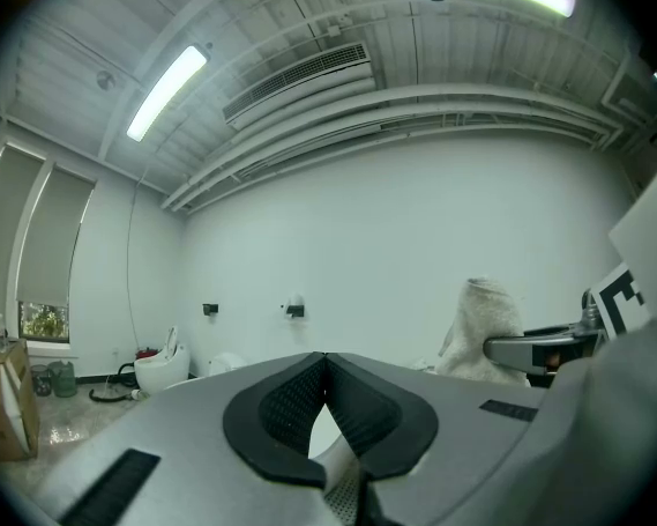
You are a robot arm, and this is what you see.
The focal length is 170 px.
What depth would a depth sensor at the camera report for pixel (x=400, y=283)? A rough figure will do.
1.2 m

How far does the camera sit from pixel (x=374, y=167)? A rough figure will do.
1.5 m

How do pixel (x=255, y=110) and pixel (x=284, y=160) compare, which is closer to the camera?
pixel (x=255, y=110)

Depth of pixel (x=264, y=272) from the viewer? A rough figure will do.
1.7 m

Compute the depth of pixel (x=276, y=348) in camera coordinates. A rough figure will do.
1.5 m

